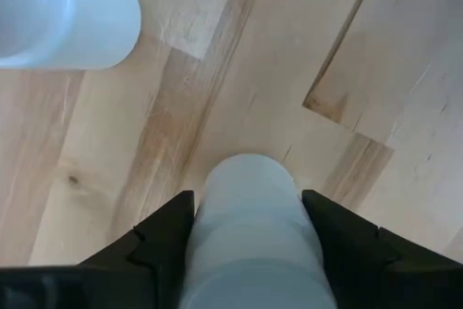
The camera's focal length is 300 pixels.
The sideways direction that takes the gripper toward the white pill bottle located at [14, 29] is left.
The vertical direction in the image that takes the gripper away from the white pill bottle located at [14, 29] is down.
